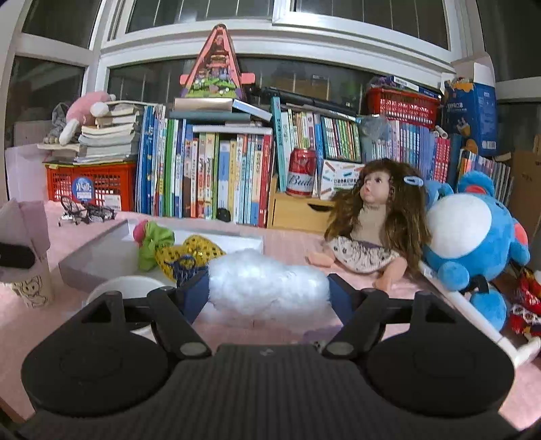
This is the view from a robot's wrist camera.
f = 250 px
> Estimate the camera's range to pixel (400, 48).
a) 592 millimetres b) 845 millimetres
a
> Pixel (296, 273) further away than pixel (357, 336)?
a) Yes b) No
a
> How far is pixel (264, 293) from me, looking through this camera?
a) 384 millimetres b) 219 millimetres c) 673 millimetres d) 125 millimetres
d
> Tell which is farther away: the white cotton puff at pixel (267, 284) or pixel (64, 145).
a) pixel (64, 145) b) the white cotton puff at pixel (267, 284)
a
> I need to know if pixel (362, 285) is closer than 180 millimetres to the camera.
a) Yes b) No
b
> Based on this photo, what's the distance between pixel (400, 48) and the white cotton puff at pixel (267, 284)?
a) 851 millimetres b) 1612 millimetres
a
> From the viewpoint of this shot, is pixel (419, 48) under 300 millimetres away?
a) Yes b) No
b
